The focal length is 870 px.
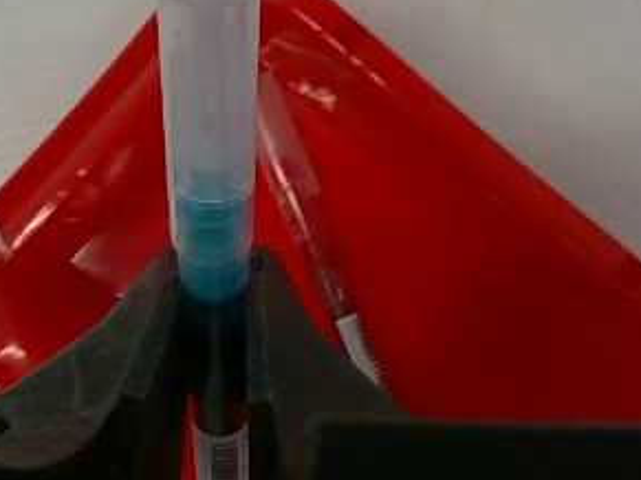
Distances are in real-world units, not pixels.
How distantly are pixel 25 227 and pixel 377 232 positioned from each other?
0.111 m

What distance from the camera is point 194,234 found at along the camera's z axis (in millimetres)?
118

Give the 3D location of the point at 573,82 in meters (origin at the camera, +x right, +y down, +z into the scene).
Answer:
(0.085, -0.053, 0.294)

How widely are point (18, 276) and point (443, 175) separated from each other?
121 millimetres

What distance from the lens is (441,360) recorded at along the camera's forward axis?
285 mm

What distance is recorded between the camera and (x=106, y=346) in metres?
0.098

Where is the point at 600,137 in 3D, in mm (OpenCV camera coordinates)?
(93, -35, 294)

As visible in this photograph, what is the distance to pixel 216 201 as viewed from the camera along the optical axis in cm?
11.4

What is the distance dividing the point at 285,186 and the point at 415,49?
0.065 metres

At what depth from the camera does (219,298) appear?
0.126m

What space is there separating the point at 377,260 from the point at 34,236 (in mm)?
109

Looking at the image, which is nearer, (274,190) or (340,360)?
(340,360)

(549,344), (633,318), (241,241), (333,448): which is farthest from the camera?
(549,344)

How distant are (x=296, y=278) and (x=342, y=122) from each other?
2.05 inches

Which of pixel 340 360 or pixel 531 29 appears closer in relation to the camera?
pixel 340 360

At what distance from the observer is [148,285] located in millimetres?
122

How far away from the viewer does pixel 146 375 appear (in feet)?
0.306

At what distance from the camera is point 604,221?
29.4cm

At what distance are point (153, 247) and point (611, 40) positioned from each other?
0.169m

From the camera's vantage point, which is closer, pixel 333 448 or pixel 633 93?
pixel 333 448

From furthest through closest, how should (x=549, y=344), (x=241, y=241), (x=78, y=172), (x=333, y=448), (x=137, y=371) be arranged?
1. (x=549, y=344)
2. (x=78, y=172)
3. (x=241, y=241)
4. (x=137, y=371)
5. (x=333, y=448)

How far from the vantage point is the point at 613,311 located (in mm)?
228

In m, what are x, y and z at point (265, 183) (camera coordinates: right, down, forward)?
(-0.018, -0.018, 0.279)
